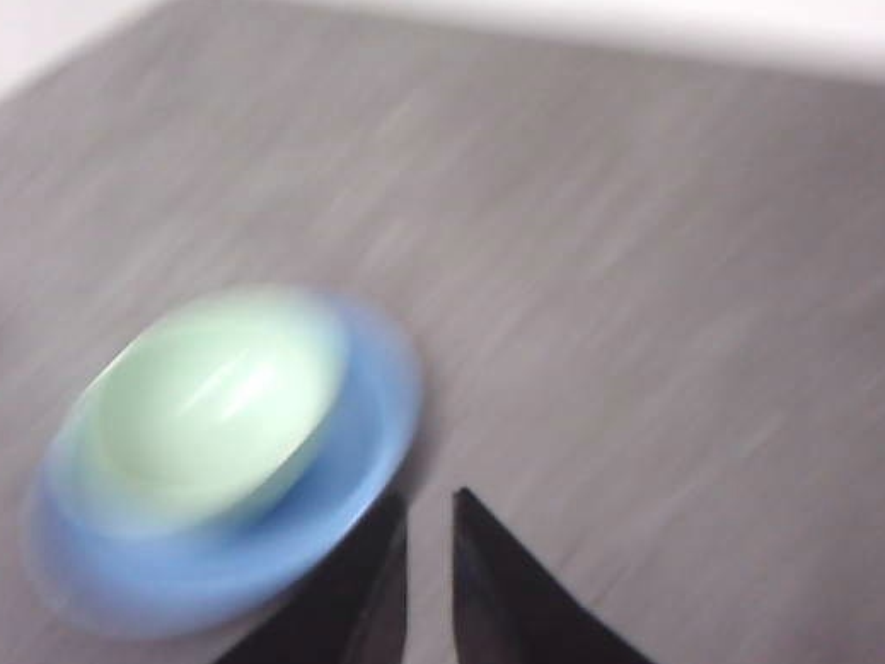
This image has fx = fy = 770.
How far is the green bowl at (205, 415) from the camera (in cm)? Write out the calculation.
Real size ≈ 14.1 cm
Edge pixels: (80, 429), (338, 391)
Size in pixels = √((338 − 80)² + (429 − 391)²) = 261 px
Depth = focal length × real size / size in pixels = 770 × 14.1 / 261 = 41.6 cm
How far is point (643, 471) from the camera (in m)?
0.410
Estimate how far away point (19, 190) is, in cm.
68.5
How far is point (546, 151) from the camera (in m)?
0.638
